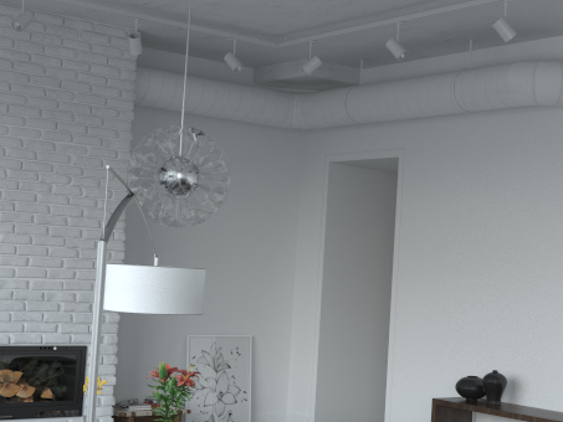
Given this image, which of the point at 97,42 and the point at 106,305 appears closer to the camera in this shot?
the point at 106,305

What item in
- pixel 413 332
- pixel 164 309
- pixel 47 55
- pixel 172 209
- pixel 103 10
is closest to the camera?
pixel 164 309

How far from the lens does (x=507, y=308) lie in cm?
781

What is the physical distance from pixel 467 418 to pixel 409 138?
232 centimetres

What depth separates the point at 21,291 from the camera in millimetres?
7958

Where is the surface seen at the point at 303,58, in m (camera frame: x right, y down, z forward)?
(0.19, -1.26, 9.15)

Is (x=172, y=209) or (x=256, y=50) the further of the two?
(x=256, y=50)

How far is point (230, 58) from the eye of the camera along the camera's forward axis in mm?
8105

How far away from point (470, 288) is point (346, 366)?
2.04 meters

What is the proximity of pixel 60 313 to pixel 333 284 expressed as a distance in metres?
2.61

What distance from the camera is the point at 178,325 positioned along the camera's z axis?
932cm

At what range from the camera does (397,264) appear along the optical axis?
29.1 ft

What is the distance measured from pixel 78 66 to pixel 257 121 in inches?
67.6

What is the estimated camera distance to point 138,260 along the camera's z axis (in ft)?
29.9

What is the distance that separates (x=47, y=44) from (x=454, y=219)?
10.6 feet

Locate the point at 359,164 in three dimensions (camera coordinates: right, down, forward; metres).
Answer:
(0.69, -0.41, 9.72)

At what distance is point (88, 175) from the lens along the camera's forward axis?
8.24 meters

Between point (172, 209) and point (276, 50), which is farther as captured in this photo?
point (276, 50)

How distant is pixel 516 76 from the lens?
735 centimetres

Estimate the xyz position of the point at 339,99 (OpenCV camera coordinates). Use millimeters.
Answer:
(475, -901, 8926)

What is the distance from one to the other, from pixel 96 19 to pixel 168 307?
4019 millimetres

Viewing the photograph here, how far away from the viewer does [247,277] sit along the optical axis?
382 inches

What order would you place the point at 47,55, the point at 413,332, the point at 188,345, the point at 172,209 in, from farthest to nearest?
the point at 188,345 > the point at 413,332 > the point at 47,55 > the point at 172,209
